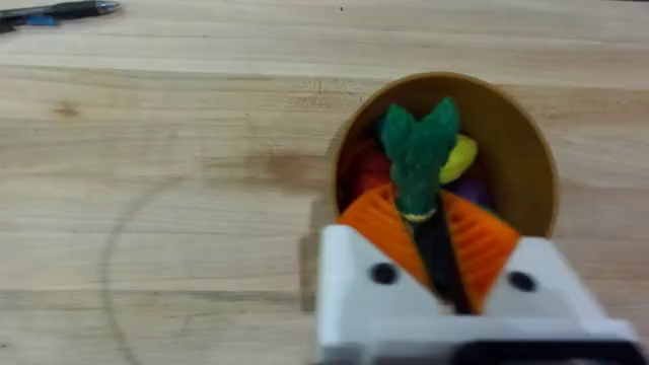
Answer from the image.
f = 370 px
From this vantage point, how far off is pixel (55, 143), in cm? About 30.9 cm.
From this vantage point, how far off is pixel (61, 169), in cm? About 30.7 cm.
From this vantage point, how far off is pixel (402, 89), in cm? About 26.2 cm.
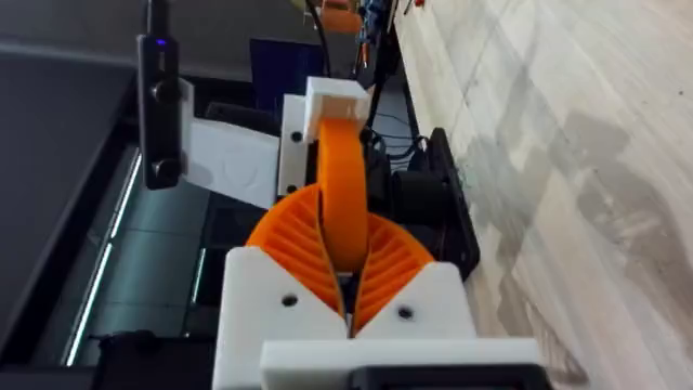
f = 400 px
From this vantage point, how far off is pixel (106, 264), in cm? About 257.1 cm.
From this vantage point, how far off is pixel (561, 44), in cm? About 29.4 cm.
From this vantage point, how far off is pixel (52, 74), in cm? About 264.0 cm.
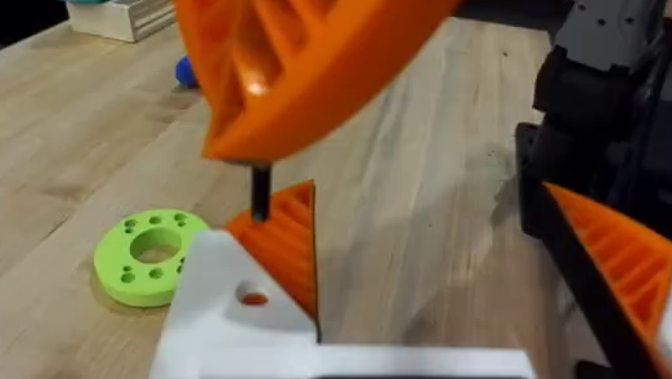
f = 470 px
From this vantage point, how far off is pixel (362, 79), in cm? About 8.9 cm.
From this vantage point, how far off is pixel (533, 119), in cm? About 61.1 cm.
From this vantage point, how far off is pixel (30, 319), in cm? About 31.4 cm.
